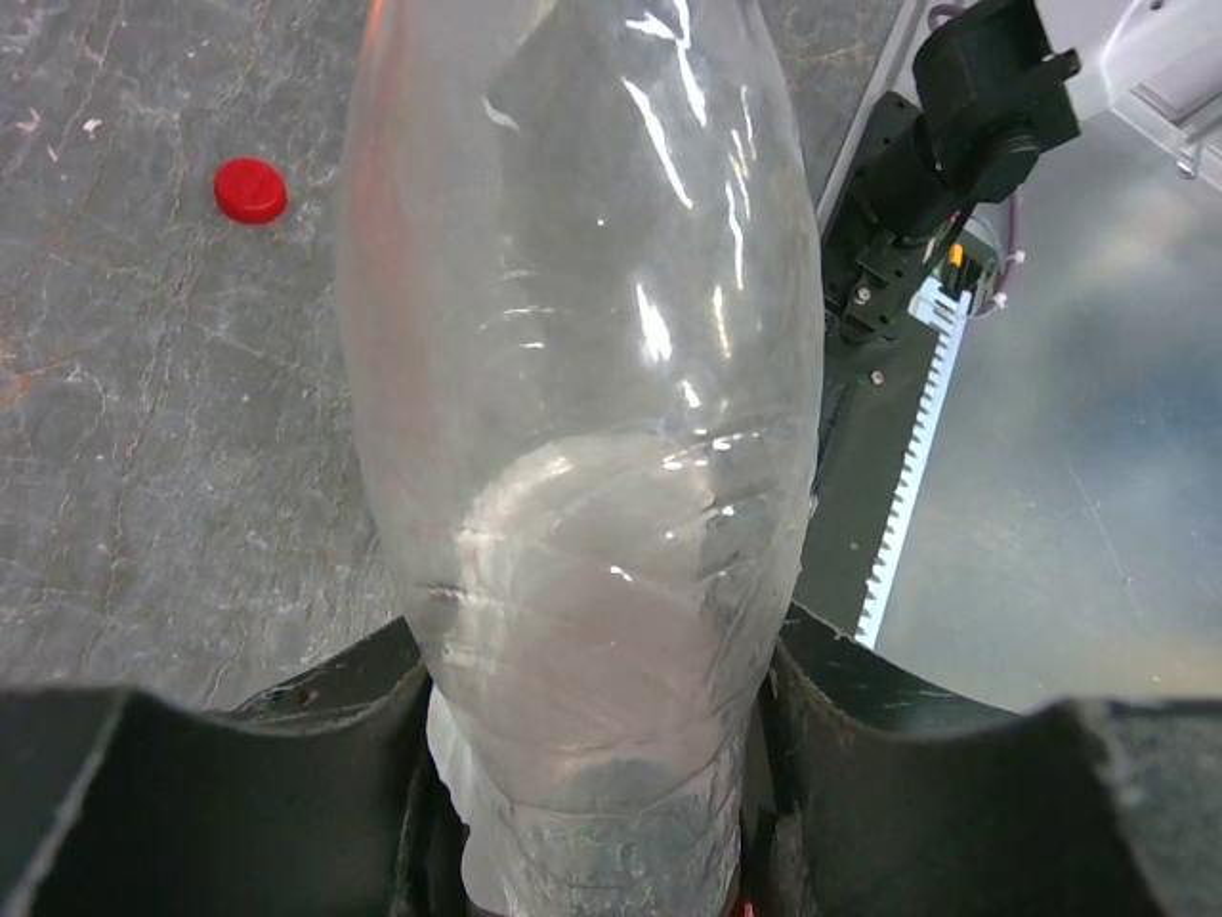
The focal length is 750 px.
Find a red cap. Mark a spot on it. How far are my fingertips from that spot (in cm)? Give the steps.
Where the fingertips would meet: at (612, 559), depth ≈ 14.9 cm
Red cap: at (252, 195), depth ≈ 36.4 cm
Forward = object depth - fingertip depth = 36.4 - 14.9 = 21.5 cm
Right of the fingertips ≈ -17.9 cm
Down from the fingertips ≈ -15.0 cm
Distance = sqrt(forward^2 + right^2 + down^2) = sqrt(21.5^2 + (-17.9)^2 + (-15.0)^2) = 31.7 cm
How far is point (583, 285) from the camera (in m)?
0.075
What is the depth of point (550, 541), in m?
0.071
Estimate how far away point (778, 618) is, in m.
0.093
